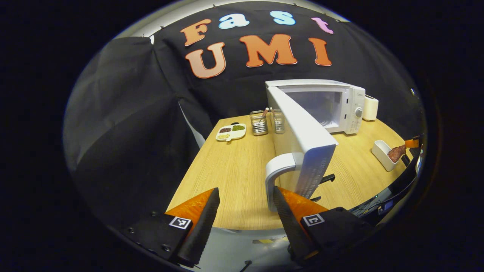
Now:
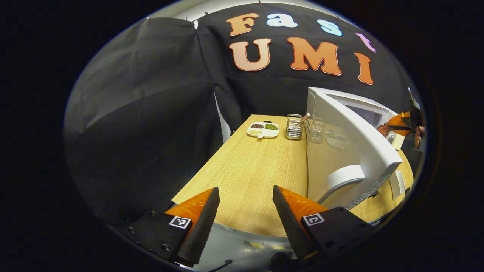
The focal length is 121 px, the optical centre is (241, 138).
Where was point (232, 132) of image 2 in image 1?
[205, 140]
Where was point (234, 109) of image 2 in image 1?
[203, 118]
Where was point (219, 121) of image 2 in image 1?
[192, 132]
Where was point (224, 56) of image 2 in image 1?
[183, 68]
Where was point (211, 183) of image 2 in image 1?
[193, 192]
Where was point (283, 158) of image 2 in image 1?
[253, 156]
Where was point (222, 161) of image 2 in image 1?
[198, 170]
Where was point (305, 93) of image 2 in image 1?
[264, 88]
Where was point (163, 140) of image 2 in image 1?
[144, 161]
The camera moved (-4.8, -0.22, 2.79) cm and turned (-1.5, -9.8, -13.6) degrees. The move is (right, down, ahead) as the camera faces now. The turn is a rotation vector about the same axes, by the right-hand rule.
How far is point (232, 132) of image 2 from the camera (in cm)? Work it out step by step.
In image 1: (205, 140)
Lens distortion: small
Without the rotation = (205, 140) rotated by (1.5, 9.8, 13.6) degrees = (227, 131)
Parallax in x = 227 − 232 = -5 px, too small to triangulate
Depth by eye ≈ 124.4 cm
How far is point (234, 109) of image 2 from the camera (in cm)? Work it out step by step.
In image 1: (203, 118)
Lens distortion: small
Without the rotation = (203, 118) rotated by (1.5, 9.8, 13.6) degrees = (230, 110)
Parallax in x = 230 − 234 = -4 px, too small to triangulate
Depth by eye ≈ 109.1 cm
